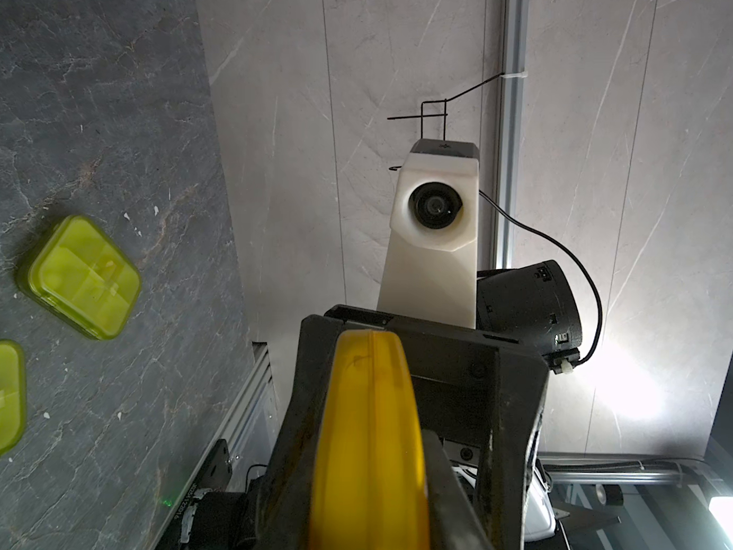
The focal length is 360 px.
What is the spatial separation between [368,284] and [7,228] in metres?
0.52

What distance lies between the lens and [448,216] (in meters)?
0.15

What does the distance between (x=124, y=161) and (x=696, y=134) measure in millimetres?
823

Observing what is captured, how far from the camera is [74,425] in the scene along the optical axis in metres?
0.31

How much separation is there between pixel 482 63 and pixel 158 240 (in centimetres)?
52.9

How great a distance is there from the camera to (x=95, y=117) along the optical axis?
1.081ft

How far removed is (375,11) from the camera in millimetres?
538

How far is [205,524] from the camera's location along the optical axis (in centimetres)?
45.2

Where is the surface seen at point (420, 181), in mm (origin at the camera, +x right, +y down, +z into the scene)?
(22, -36, 143)

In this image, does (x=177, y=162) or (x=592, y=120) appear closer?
(x=177, y=162)

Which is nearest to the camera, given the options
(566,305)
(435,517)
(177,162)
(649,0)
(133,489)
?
(435,517)

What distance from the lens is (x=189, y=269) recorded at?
484 millimetres

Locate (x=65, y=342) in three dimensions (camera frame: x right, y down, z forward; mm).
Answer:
(-250, 52, 303)

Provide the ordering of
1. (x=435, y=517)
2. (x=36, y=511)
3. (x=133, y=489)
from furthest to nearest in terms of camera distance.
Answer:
1. (x=133, y=489)
2. (x=36, y=511)
3. (x=435, y=517)

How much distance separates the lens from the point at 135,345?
0.38 m

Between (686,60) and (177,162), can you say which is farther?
(686,60)

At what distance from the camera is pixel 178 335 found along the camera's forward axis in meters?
0.46

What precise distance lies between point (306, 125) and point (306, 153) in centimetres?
4.5

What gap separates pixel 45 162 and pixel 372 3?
1.579 feet

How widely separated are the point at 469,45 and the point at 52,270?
0.59 meters

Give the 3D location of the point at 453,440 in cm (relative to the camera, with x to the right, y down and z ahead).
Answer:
(3.7, 6.6, 15.5)

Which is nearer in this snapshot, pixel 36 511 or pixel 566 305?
pixel 566 305

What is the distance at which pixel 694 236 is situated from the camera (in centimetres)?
61.8
